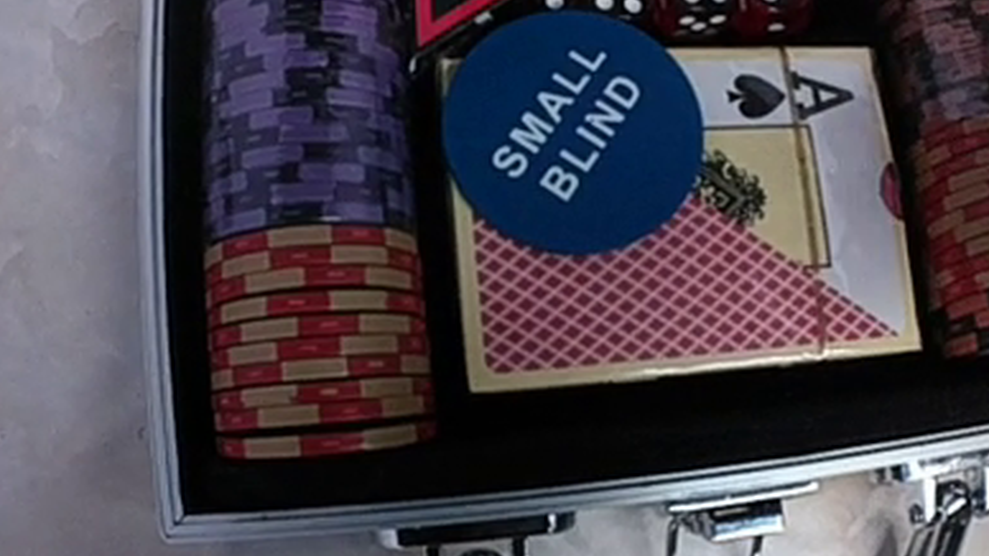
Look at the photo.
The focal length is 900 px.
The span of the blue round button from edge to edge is 1.9 inches.
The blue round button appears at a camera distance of 6.4 inches.
